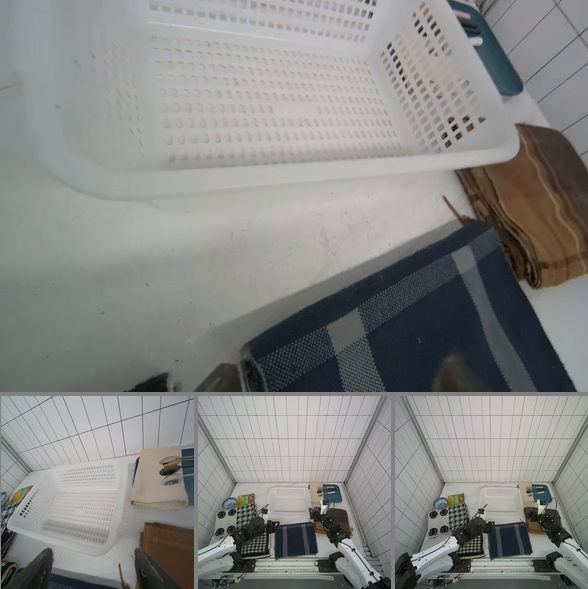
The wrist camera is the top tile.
Query: What does the arm have to do, in the gripper's frame, to bring its fingertips to the white perforated basket at (263,177) (inches)? Number only. Count left and down and forward as positive.
Result: +1, -1, +3
